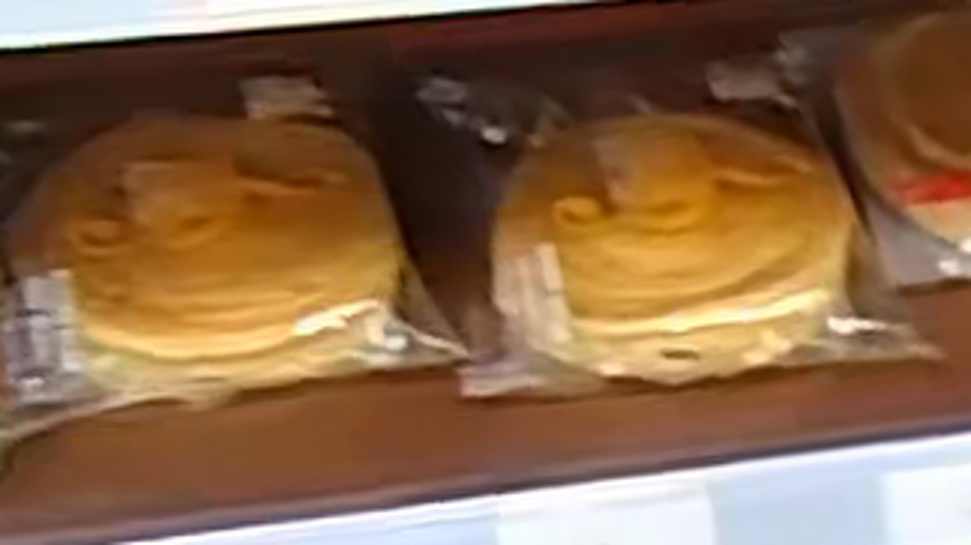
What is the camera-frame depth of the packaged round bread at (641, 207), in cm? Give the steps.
Opposite edges: (417, 243), (863, 216)
True size parallel to the image plane: about 16.0 cm
Size in the image = sqrt((863 - 417)^2 + (243 - 216)^2) = 447 px
Focal length: about 2160 px
Distance = focal length * true size / size in the image = 2160 * 16.0 / 447 = 77.3 cm
